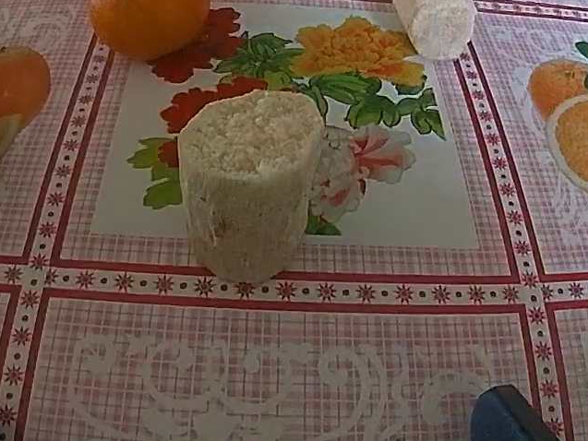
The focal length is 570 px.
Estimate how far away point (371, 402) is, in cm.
11.2
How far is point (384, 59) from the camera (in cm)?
17.3
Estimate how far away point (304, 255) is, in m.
0.133
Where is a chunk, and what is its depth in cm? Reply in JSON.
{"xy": [249, 154], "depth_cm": 10.5}
